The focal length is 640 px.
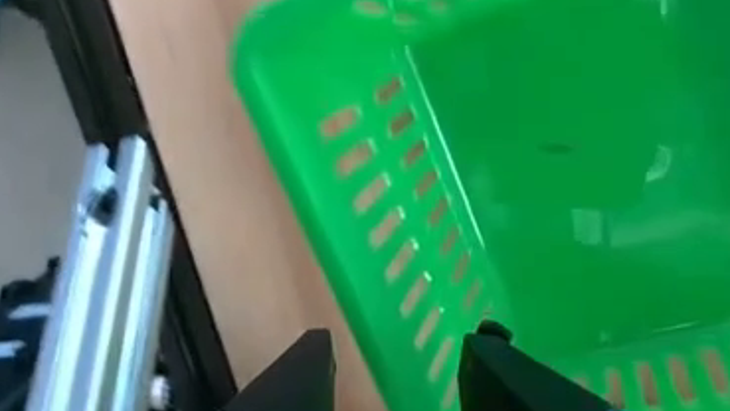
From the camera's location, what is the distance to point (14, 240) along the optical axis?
3.950 feet

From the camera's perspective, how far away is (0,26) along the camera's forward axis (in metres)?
1.07

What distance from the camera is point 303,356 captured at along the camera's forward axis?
91mm

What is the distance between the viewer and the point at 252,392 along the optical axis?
0.08 meters

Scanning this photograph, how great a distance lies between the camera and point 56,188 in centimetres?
114.9

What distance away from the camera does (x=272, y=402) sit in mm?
74

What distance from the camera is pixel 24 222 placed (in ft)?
3.89

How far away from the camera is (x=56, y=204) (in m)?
1.16
